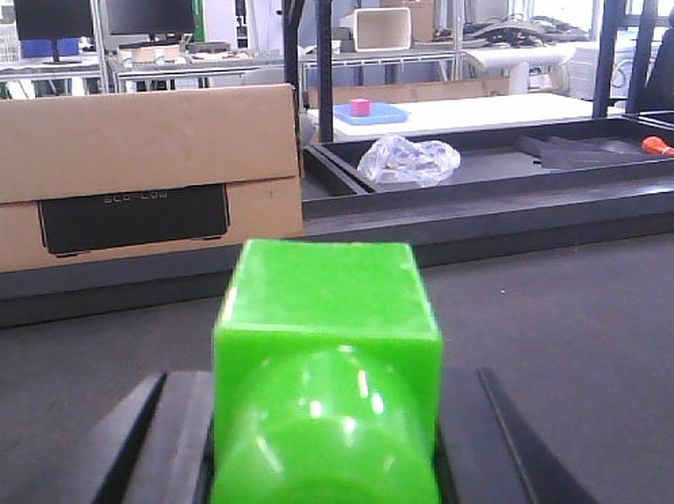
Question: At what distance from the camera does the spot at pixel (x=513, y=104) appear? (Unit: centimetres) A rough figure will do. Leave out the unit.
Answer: 256

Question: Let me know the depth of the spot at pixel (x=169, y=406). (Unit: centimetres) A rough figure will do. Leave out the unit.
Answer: 10

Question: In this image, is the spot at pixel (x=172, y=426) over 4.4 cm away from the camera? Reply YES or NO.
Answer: YES

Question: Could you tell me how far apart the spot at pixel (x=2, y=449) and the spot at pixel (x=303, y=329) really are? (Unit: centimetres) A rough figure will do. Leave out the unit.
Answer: 65

